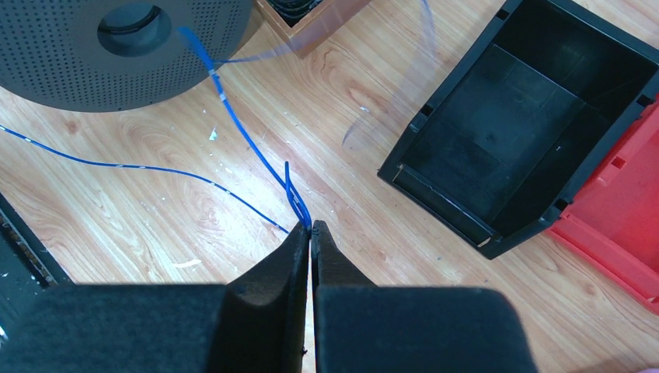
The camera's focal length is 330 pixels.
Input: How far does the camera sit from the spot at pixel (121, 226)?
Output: 361 millimetres
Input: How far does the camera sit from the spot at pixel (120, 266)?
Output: 358 millimetres
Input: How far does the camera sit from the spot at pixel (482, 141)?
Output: 312 millimetres
